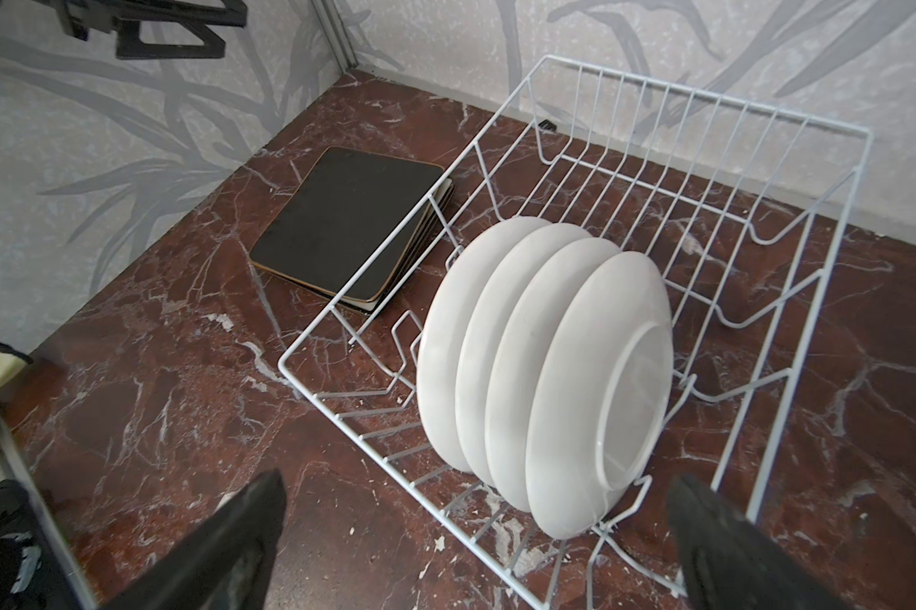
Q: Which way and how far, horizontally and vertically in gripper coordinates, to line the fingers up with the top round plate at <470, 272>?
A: 0.3 cm right / 3.2 cm down
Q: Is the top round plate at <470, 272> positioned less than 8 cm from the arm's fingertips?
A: No
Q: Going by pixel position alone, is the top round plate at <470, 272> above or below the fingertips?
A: Above
